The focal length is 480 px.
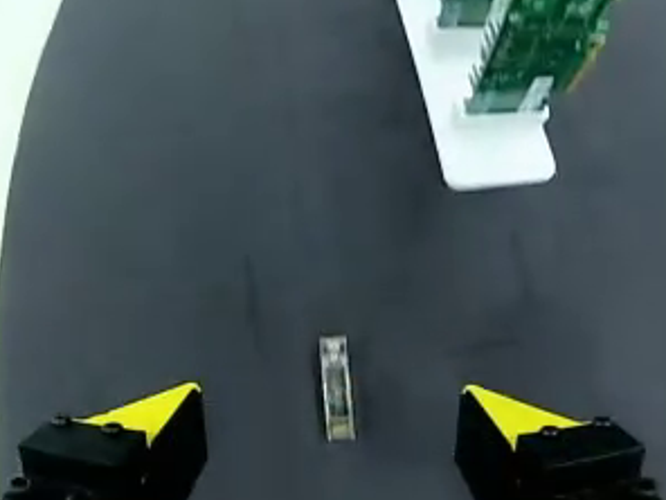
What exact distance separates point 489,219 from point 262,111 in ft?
0.557

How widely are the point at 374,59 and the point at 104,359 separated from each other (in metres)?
0.279

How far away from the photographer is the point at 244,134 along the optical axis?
1.018ft

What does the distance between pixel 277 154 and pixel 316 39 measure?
10.6 cm

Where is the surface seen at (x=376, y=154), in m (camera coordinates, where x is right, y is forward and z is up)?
(0.029, 0.305, 0.062)

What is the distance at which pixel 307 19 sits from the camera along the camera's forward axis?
1.130ft

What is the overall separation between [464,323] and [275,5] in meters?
0.285

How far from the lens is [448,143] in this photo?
11.76 inches

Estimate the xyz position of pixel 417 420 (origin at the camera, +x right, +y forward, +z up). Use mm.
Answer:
(47, 253, -96)

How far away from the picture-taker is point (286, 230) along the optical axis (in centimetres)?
28.8

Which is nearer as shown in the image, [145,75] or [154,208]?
[154,208]

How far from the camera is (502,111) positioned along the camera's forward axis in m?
0.272

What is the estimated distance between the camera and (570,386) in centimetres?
25.6

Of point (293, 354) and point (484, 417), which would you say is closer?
point (484, 417)

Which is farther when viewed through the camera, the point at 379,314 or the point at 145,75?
the point at 145,75

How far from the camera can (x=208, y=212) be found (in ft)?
0.959

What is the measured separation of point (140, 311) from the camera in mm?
272

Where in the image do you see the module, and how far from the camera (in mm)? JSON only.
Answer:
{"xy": [336, 393], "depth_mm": 255}
